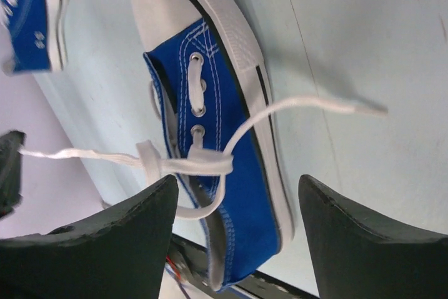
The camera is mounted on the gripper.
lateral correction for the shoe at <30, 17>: left by 10 inches
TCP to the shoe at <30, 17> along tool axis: 10 inches
